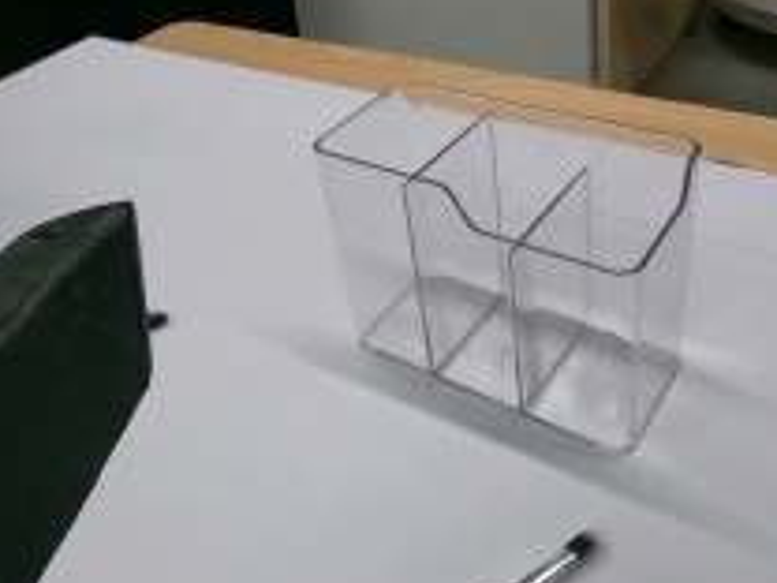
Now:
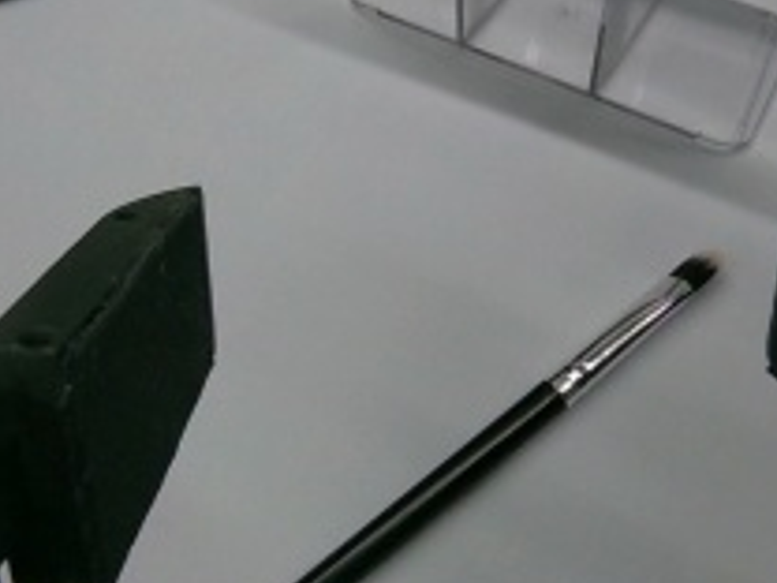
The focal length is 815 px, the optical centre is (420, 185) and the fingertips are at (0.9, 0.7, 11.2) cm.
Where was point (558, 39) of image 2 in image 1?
[503, 370]
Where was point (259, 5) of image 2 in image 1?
[297, 345]
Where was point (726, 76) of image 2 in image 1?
[619, 399]
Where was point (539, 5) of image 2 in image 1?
[491, 345]
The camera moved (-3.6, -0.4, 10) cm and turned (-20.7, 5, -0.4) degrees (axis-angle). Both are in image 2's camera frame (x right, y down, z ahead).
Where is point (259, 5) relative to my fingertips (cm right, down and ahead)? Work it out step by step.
Same point in image 1: (297, 345)
Lens distortion: small
With the camera's turn undone = (297, 345) rotated by (20.7, -5, 0.4) degrees = (223, 46)
Parallax in y = 46 − 5 = 41 px
Pixels from centre = 46 − 185 = -139 px
Depth = (focal length × move down − pixels from centre × move ahead) / parallax = (815 × (-0.4) − (-139) × 10) / 41 = (-326 − (-1390)) / 41 = 1064 / 41 = 26.0 cm
Right of the camera = (x − centre x) × depth / focal length = (259 − 420) × 26.0 / 815 = -5.1 cm
Down from the camera = (y − centre y) × depth / focal length = (5 − 185) × 26.0 / 815 = -5.7 cm
From the fingertips = (right, down, depth) − fingertips = (-5.1, -5.7, 26.0) − (0.9, 0.7, 11.2) = (-6.0, -6.4, 14.8) cm
Would the fingertips close on that exact spot? no
